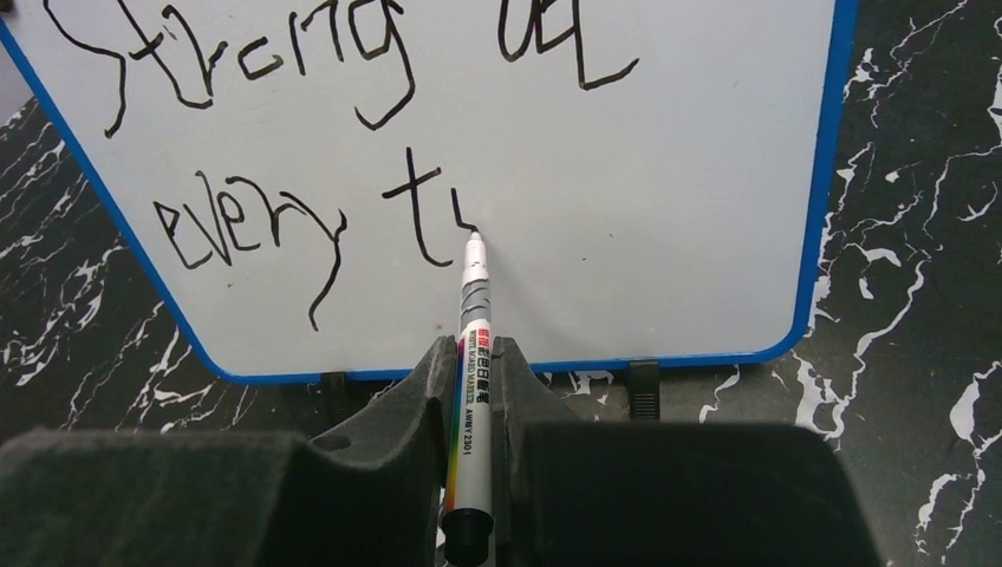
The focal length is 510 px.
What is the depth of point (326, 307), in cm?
24.3
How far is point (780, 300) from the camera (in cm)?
20.2
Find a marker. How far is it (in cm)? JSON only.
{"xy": [470, 534], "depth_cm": 8.9}
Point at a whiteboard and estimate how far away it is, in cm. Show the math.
Location: (297, 135)
Edge pixels: (97, 190), (826, 190)
Span in the image = 826 - 97 = 729 px
True span ≈ 29.5 cm
Distance from the camera = focal length · true span / span in the image = 510 · 29.5 / 729 = 20.6 cm
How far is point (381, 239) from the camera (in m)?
0.217
